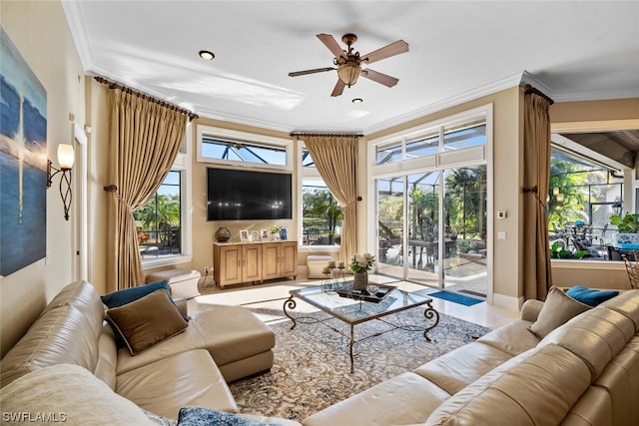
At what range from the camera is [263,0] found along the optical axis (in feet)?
8.04

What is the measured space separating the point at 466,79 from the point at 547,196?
2.11 m

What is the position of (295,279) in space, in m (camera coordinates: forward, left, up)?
(5.64, 0.49, -1.33)

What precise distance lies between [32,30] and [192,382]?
2.29 m

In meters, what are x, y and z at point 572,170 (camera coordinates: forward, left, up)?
(4.66, -4.16, 0.71)

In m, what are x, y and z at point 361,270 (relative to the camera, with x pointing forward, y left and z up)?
(3.18, -0.48, -0.65)

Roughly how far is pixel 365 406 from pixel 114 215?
4.02 metres

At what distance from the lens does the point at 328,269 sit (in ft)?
11.0

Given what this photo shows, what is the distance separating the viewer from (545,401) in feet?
2.72

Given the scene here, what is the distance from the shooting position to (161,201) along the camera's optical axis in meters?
4.71

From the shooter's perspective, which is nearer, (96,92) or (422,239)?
(96,92)

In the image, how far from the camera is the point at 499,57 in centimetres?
335

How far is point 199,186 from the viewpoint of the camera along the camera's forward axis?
5.08 meters

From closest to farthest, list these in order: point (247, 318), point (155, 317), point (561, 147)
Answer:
1. point (155, 317)
2. point (247, 318)
3. point (561, 147)

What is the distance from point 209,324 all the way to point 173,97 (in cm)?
370

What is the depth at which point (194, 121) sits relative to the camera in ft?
16.3

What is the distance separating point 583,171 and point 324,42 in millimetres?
4812

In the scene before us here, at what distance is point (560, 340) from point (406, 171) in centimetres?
454

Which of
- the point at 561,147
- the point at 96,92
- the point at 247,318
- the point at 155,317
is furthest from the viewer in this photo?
the point at 561,147

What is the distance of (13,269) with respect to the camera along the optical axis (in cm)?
138

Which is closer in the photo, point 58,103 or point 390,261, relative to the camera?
point 58,103

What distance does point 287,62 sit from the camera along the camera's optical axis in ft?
11.3

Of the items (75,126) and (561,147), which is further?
(561,147)
